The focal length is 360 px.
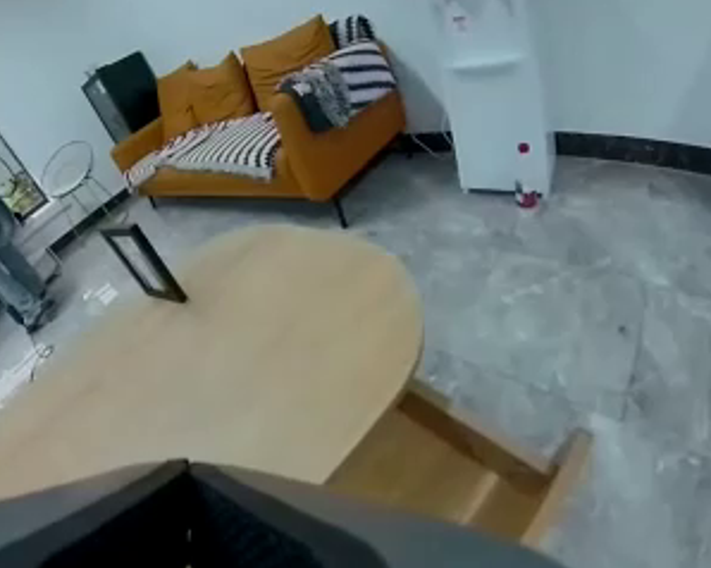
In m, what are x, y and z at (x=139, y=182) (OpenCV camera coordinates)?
(-1.276, -0.658, 1.909)

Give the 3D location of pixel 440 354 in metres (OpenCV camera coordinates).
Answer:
(0.202, 0.161, 0.897)

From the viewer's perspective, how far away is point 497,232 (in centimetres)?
117.1

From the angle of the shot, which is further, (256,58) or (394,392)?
(256,58)

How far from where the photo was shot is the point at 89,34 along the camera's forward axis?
78.46 inches

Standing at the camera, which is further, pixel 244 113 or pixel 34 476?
pixel 244 113

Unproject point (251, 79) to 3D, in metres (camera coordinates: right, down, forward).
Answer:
(-0.432, -1.002, 1.599)

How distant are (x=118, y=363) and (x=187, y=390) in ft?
0.511

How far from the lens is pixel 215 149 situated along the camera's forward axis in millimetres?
1469

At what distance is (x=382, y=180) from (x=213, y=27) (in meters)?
1.242

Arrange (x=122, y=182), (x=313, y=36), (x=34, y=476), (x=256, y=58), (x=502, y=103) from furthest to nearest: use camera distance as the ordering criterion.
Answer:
(x=122, y=182), (x=256, y=58), (x=313, y=36), (x=502, y=103), (x=34, y=476)

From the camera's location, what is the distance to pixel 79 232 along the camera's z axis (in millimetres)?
2433

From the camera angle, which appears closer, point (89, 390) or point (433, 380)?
point (89, 390)

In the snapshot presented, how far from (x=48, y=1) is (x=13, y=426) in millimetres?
3432

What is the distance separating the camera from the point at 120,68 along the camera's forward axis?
1.890m

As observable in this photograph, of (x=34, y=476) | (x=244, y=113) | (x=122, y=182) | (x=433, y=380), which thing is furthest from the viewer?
(x=122, y=182)

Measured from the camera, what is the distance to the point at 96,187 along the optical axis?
2470mm

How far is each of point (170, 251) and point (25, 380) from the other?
98.9 cm

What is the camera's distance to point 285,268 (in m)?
0.516

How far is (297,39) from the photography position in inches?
52.80

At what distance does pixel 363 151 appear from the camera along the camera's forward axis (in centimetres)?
139.6

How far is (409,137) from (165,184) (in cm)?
127.9

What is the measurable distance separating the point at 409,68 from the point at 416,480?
1519mm
